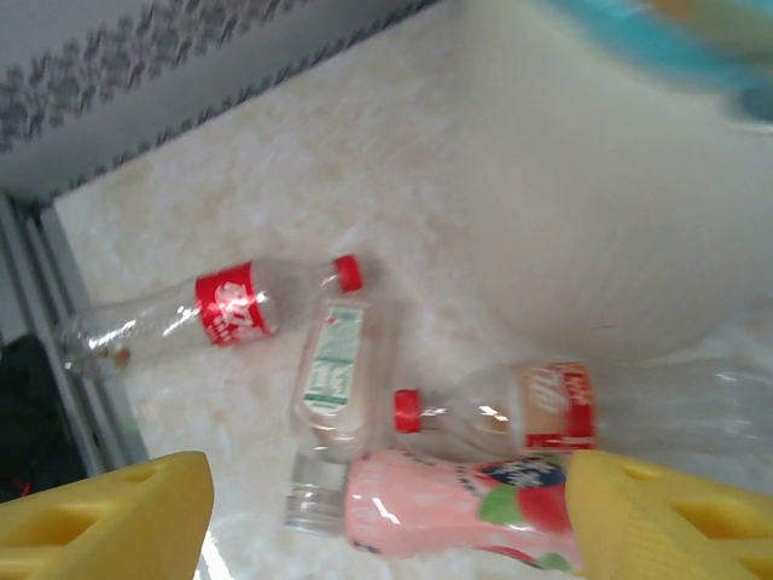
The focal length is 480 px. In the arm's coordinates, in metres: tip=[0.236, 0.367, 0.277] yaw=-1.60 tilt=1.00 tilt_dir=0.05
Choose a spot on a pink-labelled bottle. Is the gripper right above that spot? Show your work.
Pink-labelled bottle: pixel (453, 508)
Spot straight below the gripper: (432, 544)
Error right in the image ≈ 0.013 m
Error up in the image ≈ 0.017 m
Image right, in the arm's axes = (cos(yaw), sin(yaw)) = (cos(-1.60), sin(-1.60)) = (-0.029, -1.000)
Image up, in the arm's axes = (-sin(yaw), cos(yaw)) = (1.000, -0.029)
Move = error right * image right + error up * image up = 0.013 * (-0.029, -1.000) + 0.017 * (1.000, -0.029) = (0.017, -0.013) m
New position = tip + move = (0.236, 0.367) + (0.017, -0.013) = (0.253, 0.354) m
Length of the move = sqrt(0.017^2 + (-0.013)^2) = 0.021 m
Lined up (within 0.02 m)? 0.021 >= 0.02, so no
